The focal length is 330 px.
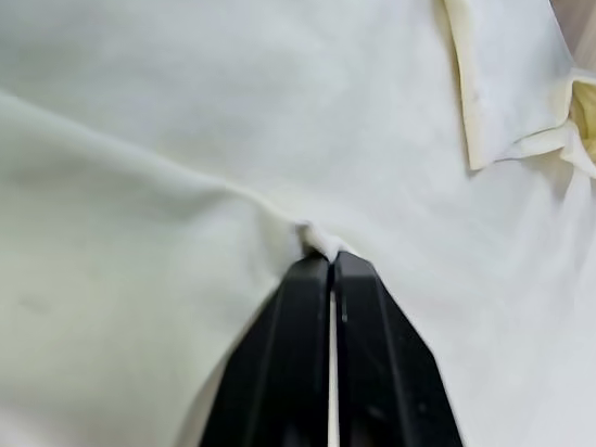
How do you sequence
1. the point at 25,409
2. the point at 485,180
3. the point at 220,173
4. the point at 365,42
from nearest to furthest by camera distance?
the point at 25,409
the point at 220,173
the point at 365,42
the point at 485,180

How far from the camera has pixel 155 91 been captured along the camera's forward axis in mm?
84

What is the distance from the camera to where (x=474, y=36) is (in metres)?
0.151

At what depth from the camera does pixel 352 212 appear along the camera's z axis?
118mm

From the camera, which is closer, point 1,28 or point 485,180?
point 1,28

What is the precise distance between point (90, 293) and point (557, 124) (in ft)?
0.775

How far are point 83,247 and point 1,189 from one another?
0.060ft

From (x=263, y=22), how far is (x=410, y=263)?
0.103 metres

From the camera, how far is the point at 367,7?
12.4cm

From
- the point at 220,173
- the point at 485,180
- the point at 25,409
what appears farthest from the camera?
the point at 485,180

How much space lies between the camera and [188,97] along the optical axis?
0.088 metres

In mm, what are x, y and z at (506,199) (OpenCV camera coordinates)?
(114, -13, 180)

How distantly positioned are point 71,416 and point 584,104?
0.293m

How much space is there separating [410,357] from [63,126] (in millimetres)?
85

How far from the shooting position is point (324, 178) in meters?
0.112

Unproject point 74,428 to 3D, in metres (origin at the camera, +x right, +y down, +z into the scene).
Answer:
(-0.048, 0.044, 0.069)

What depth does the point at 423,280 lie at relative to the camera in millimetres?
143

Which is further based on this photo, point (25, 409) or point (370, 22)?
point (370, 22)

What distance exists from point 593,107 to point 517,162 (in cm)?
7.8

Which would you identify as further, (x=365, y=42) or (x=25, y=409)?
(x=365, y=42)

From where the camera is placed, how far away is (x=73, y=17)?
0.074 m

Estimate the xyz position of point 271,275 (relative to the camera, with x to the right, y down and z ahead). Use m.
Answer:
(-0.007, 0.015, 0.093)

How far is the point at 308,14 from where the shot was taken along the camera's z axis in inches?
4.31
